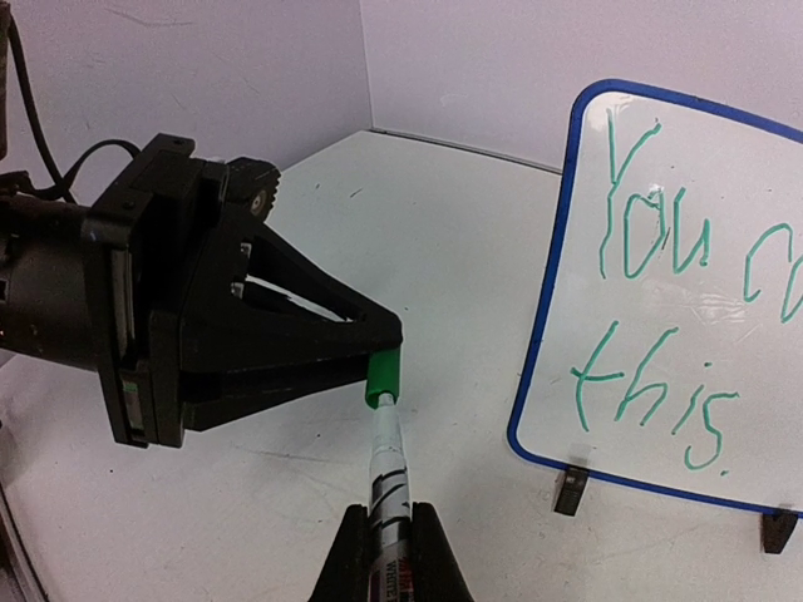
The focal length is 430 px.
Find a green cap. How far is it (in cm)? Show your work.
Pixel: (383, 374)
Edge pixels: (366, 378), (399, 378)
Size in the image = 399 − 366 = 33 px
Real size ≈ 1.1 cm
Depth = focal length × real size ÷ size in the image = 430 × 1.1 ÷ 33 = 14.3 cm
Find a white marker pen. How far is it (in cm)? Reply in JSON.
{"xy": [392, 470], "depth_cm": 9.5}
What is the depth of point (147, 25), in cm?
37.8
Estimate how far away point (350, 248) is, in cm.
45.3
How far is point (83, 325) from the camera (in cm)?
10.9
